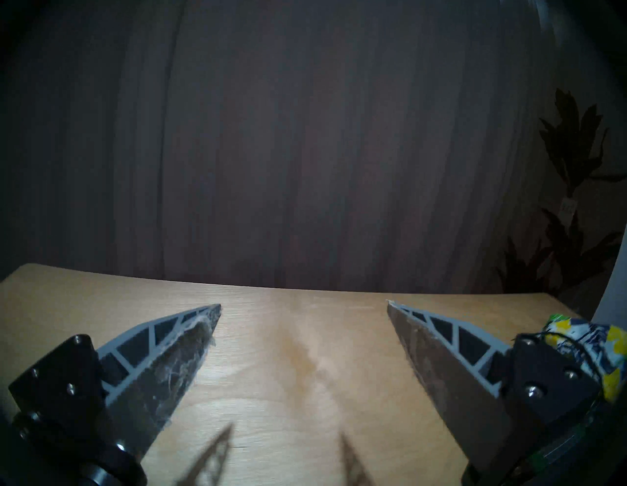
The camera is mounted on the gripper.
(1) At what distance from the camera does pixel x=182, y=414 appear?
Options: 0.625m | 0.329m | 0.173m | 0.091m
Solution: 0.173m
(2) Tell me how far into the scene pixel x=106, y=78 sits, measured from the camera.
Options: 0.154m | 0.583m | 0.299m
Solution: 0.583m
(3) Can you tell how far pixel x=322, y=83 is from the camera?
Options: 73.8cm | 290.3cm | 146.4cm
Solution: 73.8cm
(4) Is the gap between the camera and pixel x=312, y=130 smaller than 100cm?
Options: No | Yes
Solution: Yes
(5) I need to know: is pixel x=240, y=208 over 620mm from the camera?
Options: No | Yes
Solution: Yes
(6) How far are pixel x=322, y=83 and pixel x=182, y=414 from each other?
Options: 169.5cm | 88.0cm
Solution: 88.0cm
